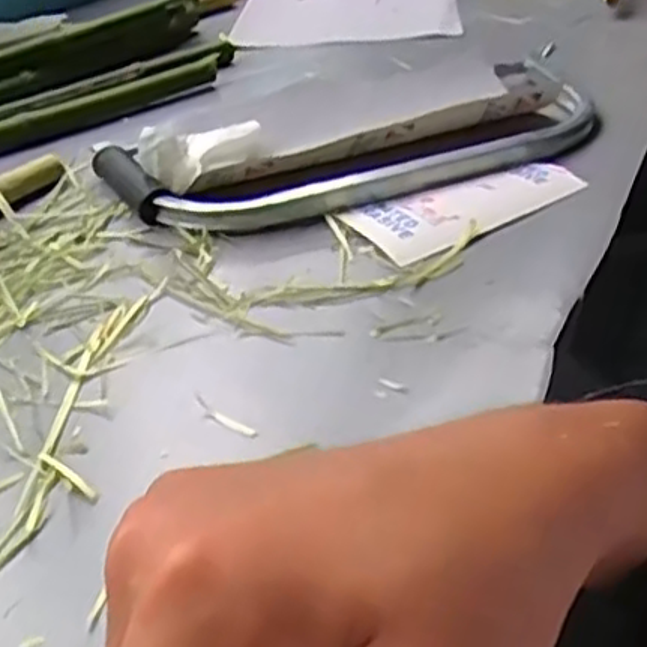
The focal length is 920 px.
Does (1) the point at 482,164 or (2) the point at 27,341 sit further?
(1) the point at 482,164

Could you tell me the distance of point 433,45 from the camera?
0.845 m

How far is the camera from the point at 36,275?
1.730 feet

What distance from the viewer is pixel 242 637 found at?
0.533 feet

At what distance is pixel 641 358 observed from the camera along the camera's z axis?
1098 millimetres

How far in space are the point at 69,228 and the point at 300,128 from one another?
311mm

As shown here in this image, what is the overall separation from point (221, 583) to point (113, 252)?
41.6cm

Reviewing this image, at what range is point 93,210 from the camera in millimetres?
599

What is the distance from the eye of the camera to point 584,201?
549 millimetres

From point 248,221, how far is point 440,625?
41.1 centimetres

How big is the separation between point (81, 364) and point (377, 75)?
1.482ft

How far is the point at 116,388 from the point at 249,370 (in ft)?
0.210

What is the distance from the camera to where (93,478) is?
389mm

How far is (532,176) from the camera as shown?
1.933 ft

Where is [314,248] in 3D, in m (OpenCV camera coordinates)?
(-0.005, -0.044, 0.540)

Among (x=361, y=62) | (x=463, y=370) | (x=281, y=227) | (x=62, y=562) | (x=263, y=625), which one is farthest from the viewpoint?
(x=361, y=62)

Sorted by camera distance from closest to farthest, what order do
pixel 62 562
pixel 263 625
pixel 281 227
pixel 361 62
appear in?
pixel 263 625 → pixel 62 562 → pixel 281 227 → pixel 361 62

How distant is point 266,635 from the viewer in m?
0.163

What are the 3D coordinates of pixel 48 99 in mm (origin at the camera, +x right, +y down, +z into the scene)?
(-221, -180, 734)

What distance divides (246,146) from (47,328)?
22.4cm

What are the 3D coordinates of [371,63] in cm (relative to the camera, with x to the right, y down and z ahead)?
(4.3, -23.4, 82.0)

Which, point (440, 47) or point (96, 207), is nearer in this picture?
point (96, 207)

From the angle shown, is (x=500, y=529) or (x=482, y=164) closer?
(x=500, y=529)
